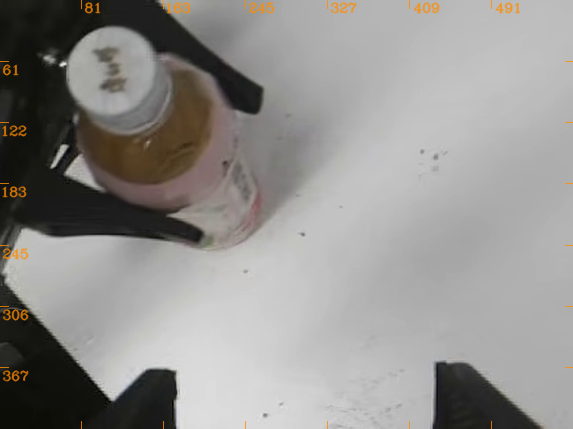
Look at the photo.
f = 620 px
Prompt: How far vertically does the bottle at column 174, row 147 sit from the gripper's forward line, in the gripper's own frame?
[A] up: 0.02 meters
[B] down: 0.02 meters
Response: A

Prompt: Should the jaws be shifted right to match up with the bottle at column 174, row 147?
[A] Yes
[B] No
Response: B

